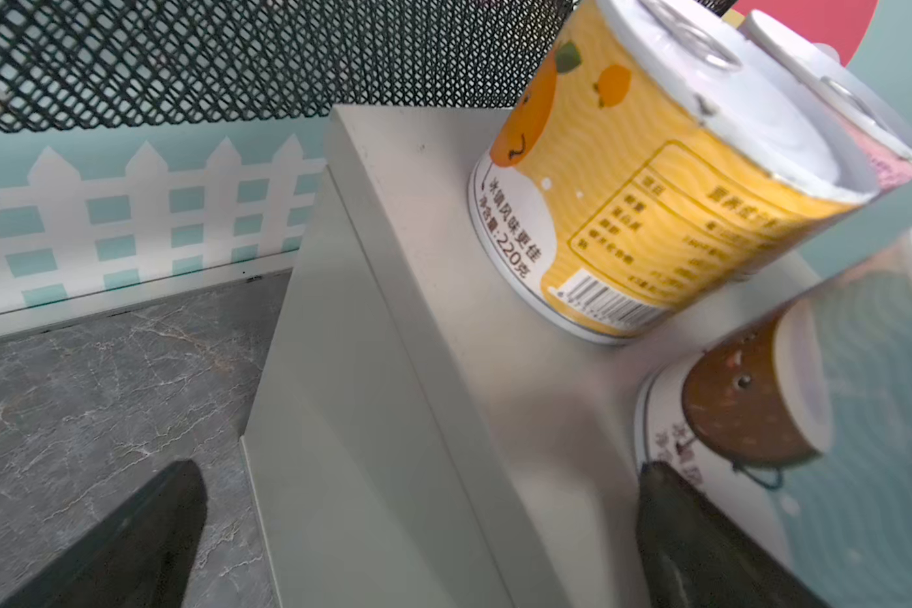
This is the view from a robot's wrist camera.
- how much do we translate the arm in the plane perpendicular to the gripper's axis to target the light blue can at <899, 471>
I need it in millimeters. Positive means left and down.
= [-71, -31]
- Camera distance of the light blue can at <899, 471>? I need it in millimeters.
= 64
